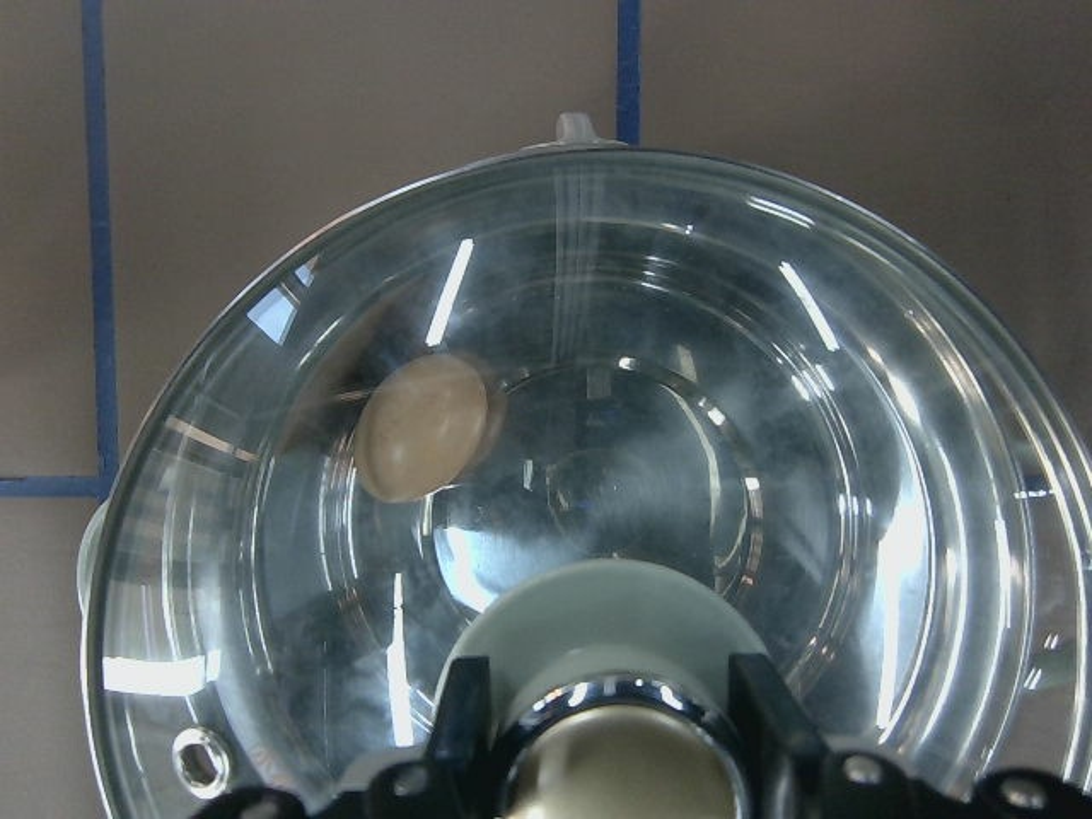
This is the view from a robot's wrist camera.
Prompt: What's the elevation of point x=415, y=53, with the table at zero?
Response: Its height is 0.0 in.

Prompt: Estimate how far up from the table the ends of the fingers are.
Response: I'd estimate 7.5 in.

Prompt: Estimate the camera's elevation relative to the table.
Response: It's 13.7 in up.

